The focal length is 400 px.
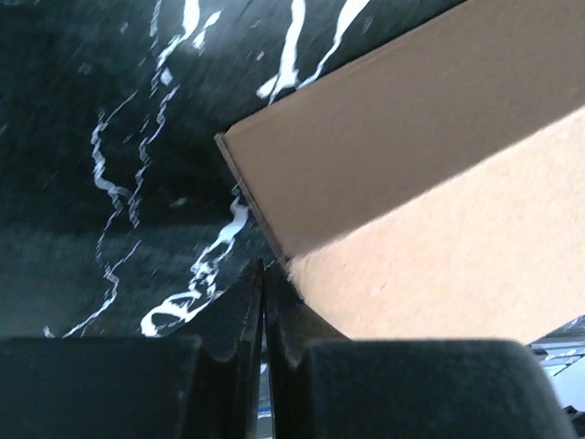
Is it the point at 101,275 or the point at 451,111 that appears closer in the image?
the point at 451,111

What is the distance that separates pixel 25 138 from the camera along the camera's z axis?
4.19 inches

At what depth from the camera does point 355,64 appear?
0.130m

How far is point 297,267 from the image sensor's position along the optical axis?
9.6 centimetres

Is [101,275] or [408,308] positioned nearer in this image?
[408,308]

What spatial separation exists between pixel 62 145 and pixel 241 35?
0.061 meters

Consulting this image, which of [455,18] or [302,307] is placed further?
[455,18]

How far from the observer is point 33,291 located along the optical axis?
144mm

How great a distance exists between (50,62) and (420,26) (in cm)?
11.3

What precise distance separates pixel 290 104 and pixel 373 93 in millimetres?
26

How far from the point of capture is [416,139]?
10.7 centimetres

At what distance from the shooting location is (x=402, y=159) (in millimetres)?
104

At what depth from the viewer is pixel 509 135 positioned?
10.0 centimetres

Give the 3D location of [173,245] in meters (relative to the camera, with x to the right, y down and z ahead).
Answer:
(-0.048, 0.010, 0.156)

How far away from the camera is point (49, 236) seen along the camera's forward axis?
0.428ft

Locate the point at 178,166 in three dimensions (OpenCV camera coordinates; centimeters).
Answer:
(-3.9, -1.8, 13.3)

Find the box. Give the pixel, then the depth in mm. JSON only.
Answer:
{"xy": [455, 183], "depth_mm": 99}

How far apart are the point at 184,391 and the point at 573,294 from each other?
18.6cm
